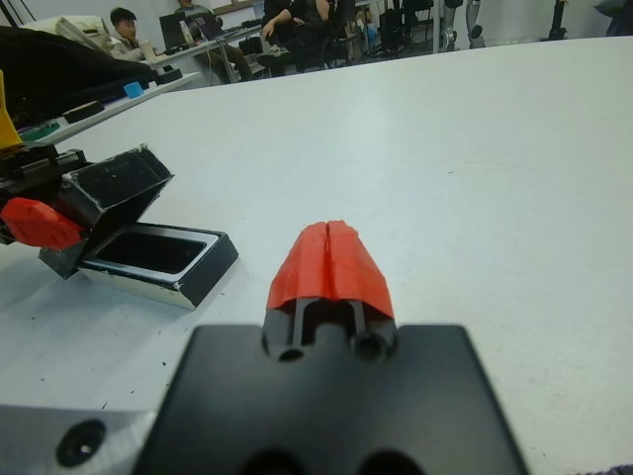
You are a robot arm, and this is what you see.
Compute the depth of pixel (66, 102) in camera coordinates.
about 91.0 centimetres
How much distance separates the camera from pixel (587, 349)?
about 11.1 centimetres
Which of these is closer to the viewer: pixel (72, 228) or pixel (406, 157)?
pixel (72, 228)
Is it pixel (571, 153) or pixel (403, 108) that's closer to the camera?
pixel (571, 153)
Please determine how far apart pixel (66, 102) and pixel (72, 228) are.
about 110.1 centimetres
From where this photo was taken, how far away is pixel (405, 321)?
about 13.7 centimetres
